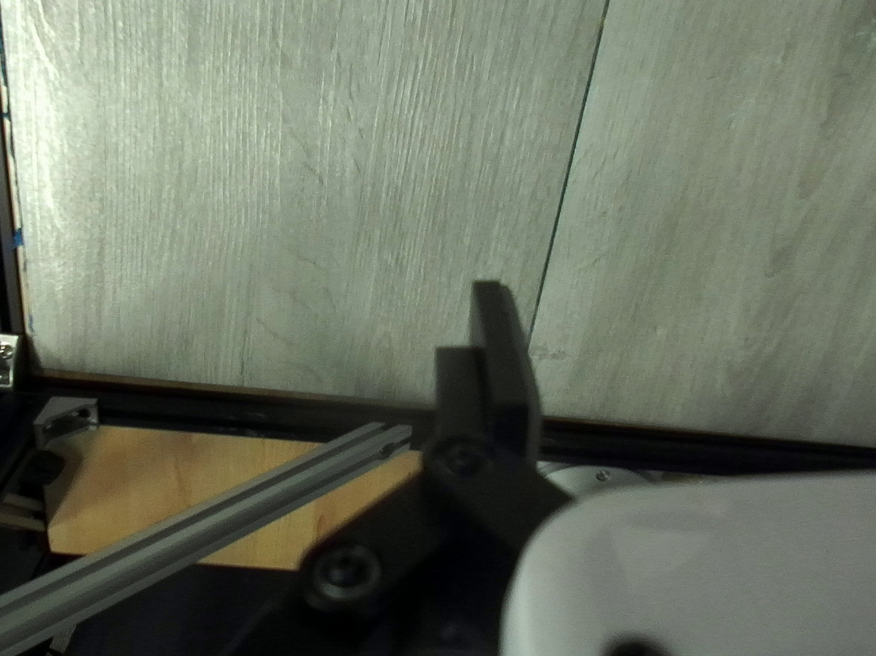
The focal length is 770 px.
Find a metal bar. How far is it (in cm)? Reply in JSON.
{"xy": [82, 578], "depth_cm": 35.7}
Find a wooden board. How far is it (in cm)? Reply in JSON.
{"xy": [847, 129], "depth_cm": 42.7}
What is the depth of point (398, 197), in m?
0.438
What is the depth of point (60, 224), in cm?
44.0
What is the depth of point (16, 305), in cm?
46.2
